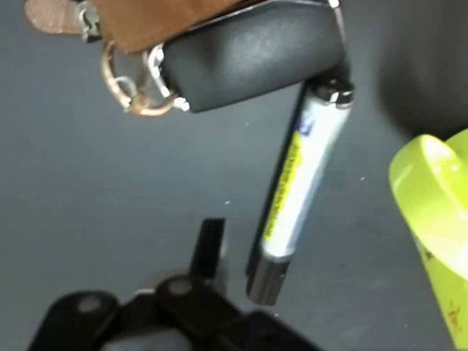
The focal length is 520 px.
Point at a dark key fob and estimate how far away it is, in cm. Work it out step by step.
Position in the image: (255, 50)
Opposite edges: (175, 92), (339, 4)
Apparent size = sqrt((339 - 175)^2 + (92 - 4)^2) = 186 px
Actual size ≈ 7.0 cm
Distance = focal length * actual size / apparent size = 520 * 7.0 / 186 = 19.6 cm
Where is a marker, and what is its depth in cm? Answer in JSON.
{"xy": [325, 110], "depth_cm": 20.7}
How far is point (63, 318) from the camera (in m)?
0.103
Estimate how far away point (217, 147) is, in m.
0.233
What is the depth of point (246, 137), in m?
0.231
